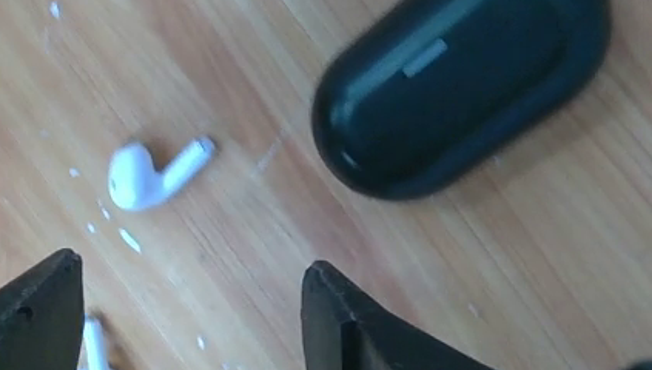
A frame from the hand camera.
**Question:** Say the depth of the surface at (0, 242). [cm]
**Answer:** Estimated at 20.4 cm.

**Question:** Please tell me whether the surface at (124, 171) or the surface at (529, 45) is farther from the camera.
**Answer:** That's the surface at (124, 171).

**Question:** I want to know how far the surface at (381, 158) is from the camera. [cm]
**Answer:** Close to 15.0 cm.

**Question:** Need to know how much deeper the surface at (410, 244) is than the surface at (509, 91). [cm]
**Answer:** Depth difference is 3.8 cm.

**Question:** camera to the surface at (315, 93) distance pls
[cm]
**Answer:** The surface at (315, 93) sits about 15.6 cm away.

